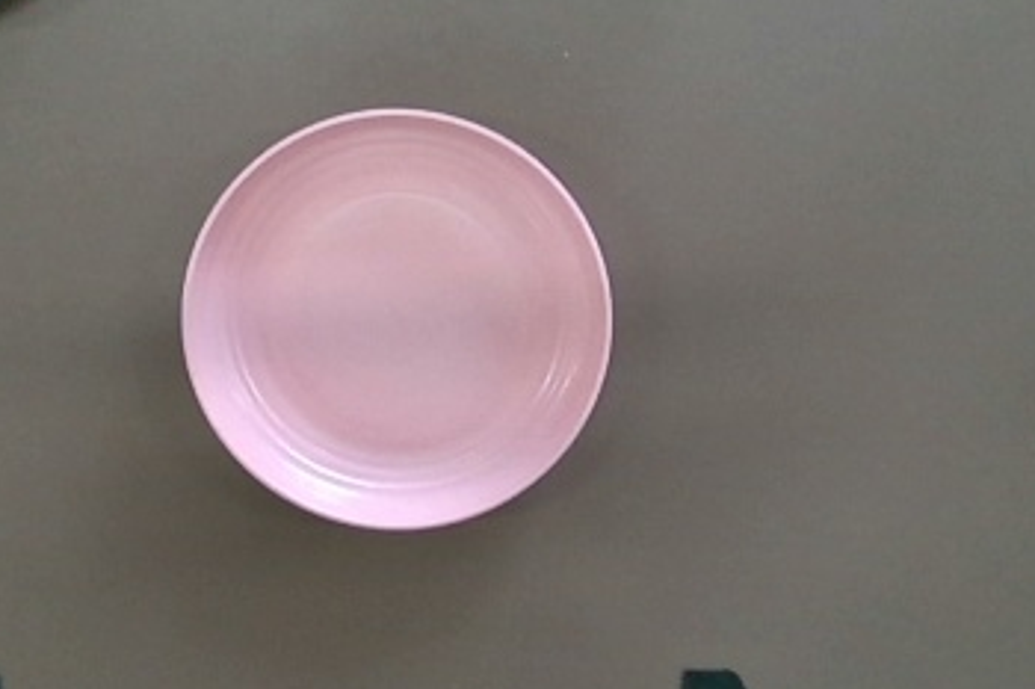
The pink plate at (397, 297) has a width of 195 millimeters.
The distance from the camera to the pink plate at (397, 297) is 550 millimeters.
